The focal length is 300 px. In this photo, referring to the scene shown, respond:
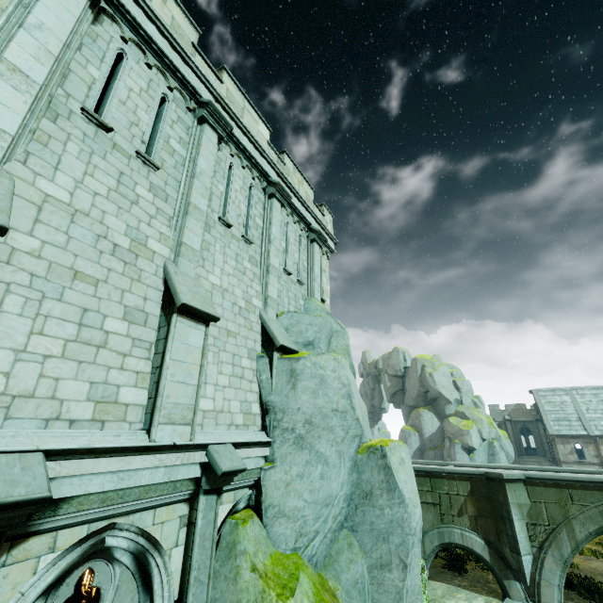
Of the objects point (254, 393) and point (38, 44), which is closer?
point (38, 44)

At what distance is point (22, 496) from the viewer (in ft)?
9.73

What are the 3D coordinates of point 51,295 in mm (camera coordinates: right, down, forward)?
(-3526, -86, 4250)

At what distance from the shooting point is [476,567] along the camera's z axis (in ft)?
51.4

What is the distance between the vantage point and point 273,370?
7812 millimetres

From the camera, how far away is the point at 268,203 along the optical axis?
1045 cm

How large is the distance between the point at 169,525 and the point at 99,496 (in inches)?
62.8

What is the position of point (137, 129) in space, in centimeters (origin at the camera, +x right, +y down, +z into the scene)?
(-348, -364, 638)

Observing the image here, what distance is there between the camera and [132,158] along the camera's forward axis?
6.15 meters

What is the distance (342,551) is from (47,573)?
5.77m

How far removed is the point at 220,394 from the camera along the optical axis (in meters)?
6.55

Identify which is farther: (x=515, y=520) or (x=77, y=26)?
(x=515, y=520)

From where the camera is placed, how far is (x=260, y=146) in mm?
10250

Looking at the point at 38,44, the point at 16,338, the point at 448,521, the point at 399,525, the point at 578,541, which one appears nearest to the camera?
the point at 16,338

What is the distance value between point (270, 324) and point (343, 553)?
5.68m

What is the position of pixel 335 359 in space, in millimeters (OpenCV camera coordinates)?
(956, 1611, 8383)

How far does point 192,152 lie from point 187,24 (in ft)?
13.0

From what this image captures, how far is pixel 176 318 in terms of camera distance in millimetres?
5473

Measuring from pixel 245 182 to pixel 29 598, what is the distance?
9606mm

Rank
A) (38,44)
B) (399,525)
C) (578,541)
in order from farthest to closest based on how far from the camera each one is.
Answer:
(578,541) > (399,525) > (38,44)

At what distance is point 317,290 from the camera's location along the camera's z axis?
1231 centimetres

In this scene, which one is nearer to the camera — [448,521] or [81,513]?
[81,513]

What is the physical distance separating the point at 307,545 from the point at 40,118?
9.44m
